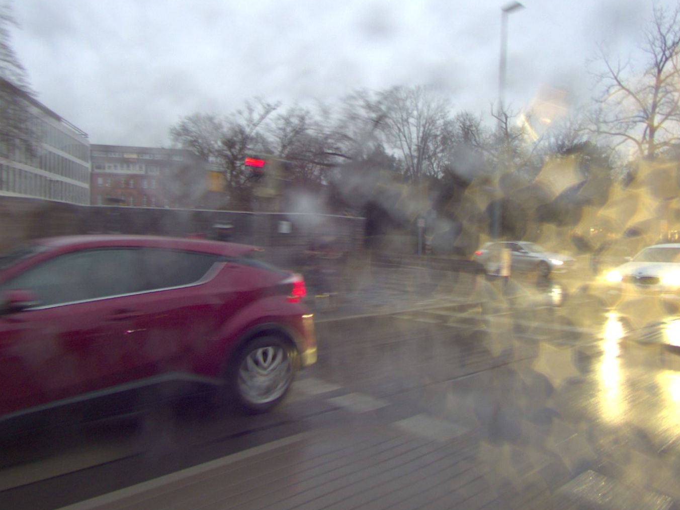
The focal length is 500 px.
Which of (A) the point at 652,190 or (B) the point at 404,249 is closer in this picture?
(B) the point at 404,249

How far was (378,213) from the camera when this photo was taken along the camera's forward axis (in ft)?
173

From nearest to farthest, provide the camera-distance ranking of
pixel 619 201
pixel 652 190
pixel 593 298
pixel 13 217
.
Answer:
pixel 13 217, pixel 593 298, pixel 652 190, pixel 619 201

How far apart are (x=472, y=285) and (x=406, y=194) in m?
39.2

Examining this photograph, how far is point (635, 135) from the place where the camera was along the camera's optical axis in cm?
4434

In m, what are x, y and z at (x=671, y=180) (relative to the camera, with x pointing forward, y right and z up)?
(52.79, 34.41, 7.50)

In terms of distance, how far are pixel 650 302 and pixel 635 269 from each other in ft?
2.85

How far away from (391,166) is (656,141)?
79.9 feet

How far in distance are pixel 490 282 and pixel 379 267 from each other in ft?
20.5

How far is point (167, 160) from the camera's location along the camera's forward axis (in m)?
73.5

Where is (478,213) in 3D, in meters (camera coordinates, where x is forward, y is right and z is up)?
(39.71, 10.91, 3.18)

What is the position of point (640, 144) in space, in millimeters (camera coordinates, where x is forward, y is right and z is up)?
(40754, 24118, 8591)

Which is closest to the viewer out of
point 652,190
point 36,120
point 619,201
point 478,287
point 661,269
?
point 661,269

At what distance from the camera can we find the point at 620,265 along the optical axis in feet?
44.2

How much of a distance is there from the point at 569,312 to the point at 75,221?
13263 mm

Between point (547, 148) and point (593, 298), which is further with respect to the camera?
point (547, 148)

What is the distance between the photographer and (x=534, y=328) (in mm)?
8655

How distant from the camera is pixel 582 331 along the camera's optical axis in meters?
8.42

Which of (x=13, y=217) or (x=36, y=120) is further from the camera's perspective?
(x=36, y=120)

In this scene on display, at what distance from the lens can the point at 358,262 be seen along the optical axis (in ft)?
71.6

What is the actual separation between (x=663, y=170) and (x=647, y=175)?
27.9 ft

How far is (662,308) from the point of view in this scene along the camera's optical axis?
12245 mm

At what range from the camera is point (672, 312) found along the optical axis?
12.2 metres
